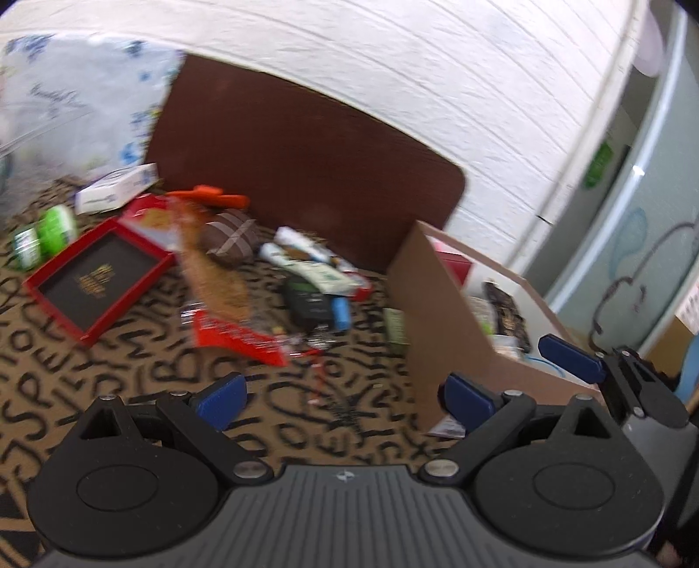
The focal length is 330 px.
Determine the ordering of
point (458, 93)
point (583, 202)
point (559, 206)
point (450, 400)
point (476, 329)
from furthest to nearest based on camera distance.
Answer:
point (583, 202) → point (559, 206) → point (458, 93) → point (476, 329) → point (450, 400)

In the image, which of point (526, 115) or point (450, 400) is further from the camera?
point (526, 115)

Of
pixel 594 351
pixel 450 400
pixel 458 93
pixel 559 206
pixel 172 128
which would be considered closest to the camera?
pixel 450 400

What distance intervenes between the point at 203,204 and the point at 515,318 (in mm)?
485

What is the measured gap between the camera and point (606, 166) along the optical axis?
4.517ft

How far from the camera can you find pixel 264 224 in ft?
1.609

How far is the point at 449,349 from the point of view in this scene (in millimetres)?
308

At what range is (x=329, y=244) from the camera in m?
0.518

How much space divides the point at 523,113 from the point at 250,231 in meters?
0.516

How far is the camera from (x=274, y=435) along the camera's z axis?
239 millimetres

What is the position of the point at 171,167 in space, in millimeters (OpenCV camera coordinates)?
(-266, -199, 422)

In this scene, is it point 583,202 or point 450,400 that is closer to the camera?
point 450,400

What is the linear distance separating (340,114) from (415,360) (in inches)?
13.65

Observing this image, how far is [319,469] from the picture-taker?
6.0 centimetres

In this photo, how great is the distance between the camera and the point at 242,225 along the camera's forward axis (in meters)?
0.391

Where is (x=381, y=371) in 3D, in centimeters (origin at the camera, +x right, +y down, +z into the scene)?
(4.2, 8.3, 35.2)

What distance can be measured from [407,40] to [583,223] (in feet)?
5.998

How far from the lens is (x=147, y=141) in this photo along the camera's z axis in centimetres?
39.1

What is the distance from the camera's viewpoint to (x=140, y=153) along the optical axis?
1.308ft

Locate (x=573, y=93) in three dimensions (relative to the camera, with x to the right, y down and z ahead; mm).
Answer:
(456, -404, 425)

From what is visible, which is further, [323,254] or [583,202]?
[583,202]

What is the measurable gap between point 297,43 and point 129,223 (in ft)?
1.148

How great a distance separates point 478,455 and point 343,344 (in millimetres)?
308
